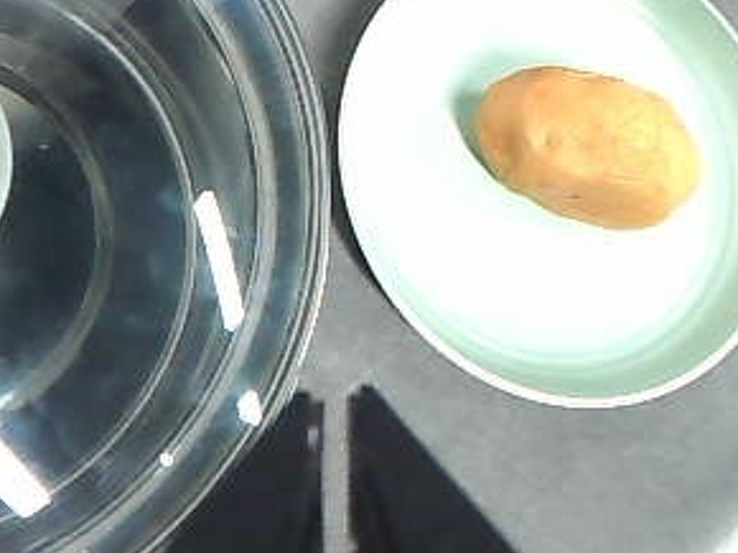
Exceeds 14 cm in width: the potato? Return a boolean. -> False
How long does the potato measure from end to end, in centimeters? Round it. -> ~9 cm
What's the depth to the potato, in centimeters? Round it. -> ~46 cm
